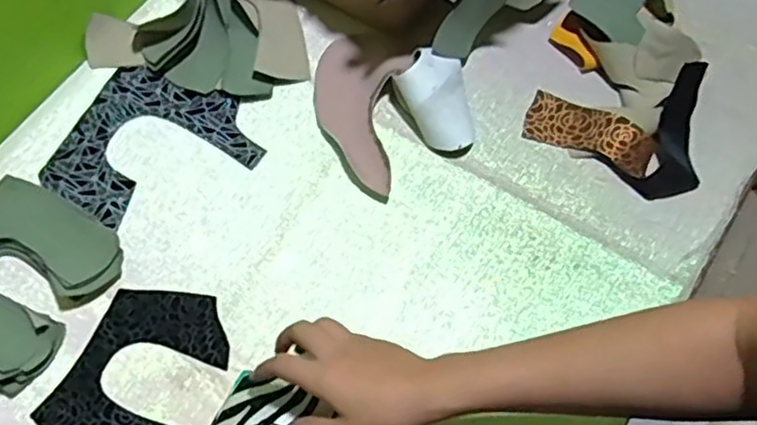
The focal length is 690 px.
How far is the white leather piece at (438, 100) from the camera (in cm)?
64.7
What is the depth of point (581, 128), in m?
0.638
